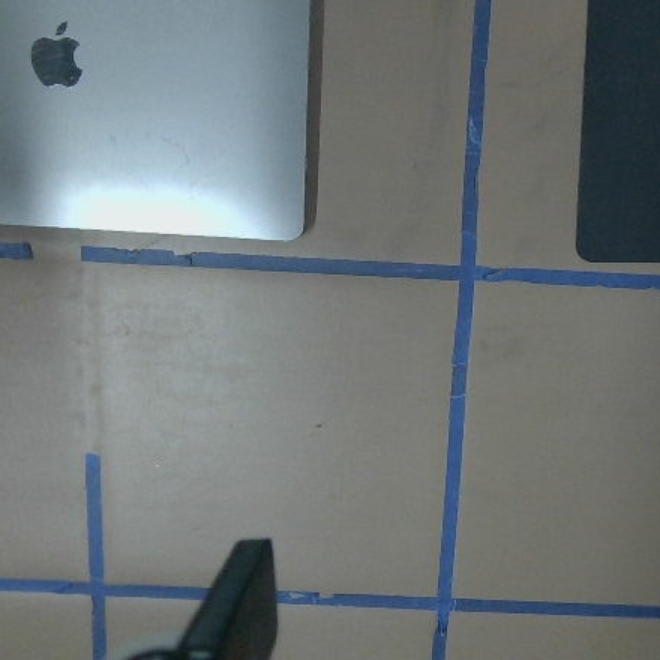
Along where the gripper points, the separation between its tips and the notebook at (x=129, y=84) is 11.3 inches.
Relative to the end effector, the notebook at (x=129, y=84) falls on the left.
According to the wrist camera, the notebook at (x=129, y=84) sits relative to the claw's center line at 6.3 inches up.
